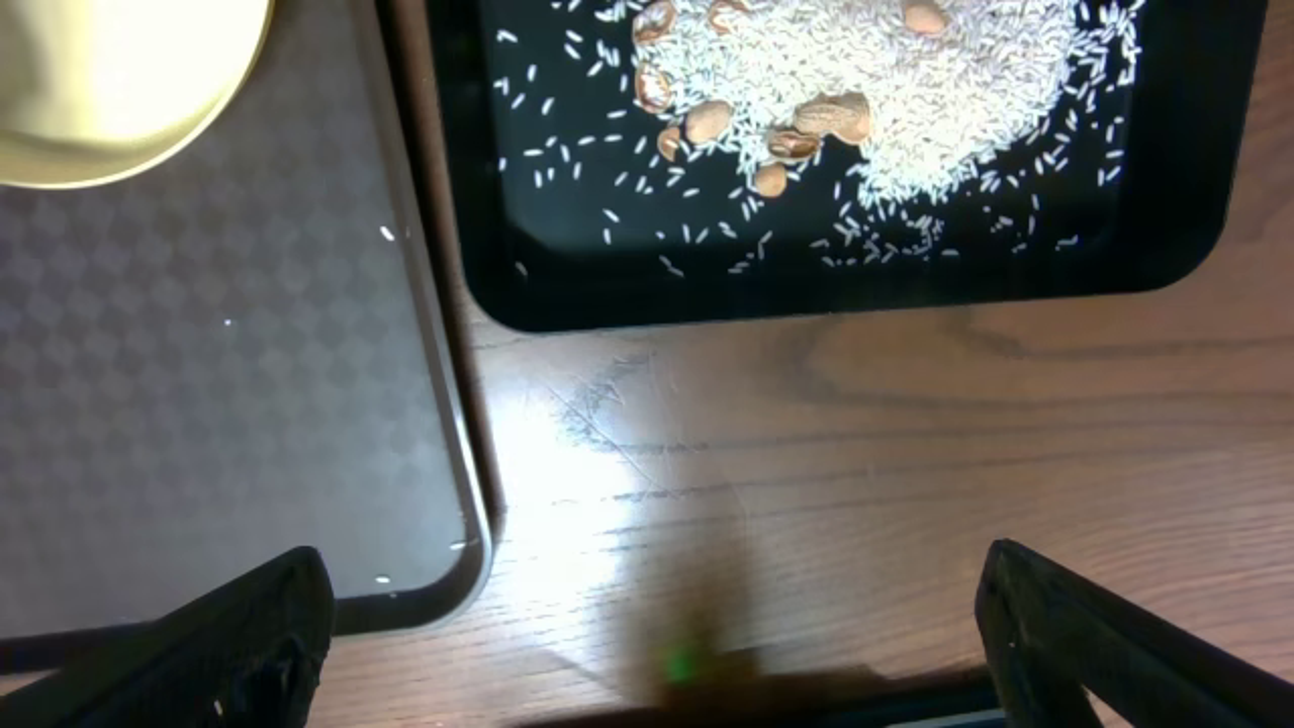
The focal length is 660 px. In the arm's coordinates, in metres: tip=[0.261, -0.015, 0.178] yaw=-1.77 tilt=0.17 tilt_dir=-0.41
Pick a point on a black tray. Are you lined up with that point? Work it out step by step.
Black tray: pixel (587, 284)
Spot straight below the gripper: (627, 326)
Error right in the picture: about -0.016 m
Error up in the picture: about 0.019 m
Picture right, in the arm's axes = (cos(yaw), sin(yaw)) = (cos(-1.77), sin(-1.77)) = (-0.198, -0.980)
Picture up, in the arm's axes = (-sin(yaw), cos(yaw)) = (0.980, -0.198)
Move = error right * picture right + error up * picture up = -0.016 * (-0.198, -0.980) + 0.019 * (0.980, -0.198) = (0.022, 0.012) m
New position = tip + move = (0.261, -0.015) + (0.022, 0.012) = (0.283, -0.003) m
Length of the move = sqrt(0.022^2 + 0.012^2) = 0.025 m
Lined up (within 0.02 m)? 0.025 >= 0.02, so no
